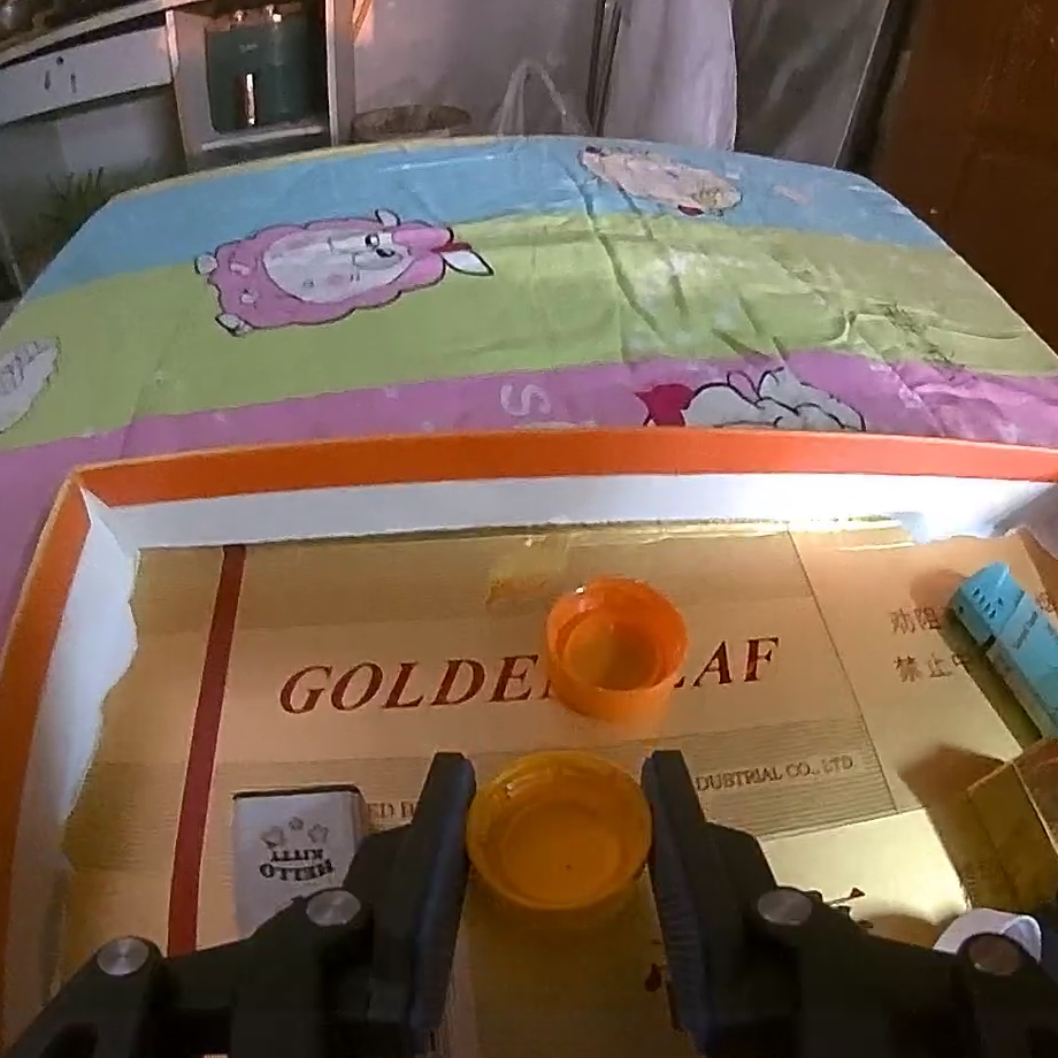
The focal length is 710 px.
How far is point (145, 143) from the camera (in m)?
1.200
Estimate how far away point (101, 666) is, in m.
0.143
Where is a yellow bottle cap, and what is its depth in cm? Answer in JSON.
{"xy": [559, 841], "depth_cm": 11.0}
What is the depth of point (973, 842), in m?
0.133
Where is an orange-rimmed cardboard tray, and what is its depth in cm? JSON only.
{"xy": [570, 455], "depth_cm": 16.1}
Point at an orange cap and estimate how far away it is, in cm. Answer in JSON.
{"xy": [616, 651], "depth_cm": 15.3}
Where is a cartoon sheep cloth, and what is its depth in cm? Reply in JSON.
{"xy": [455, 271], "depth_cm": 26.3}
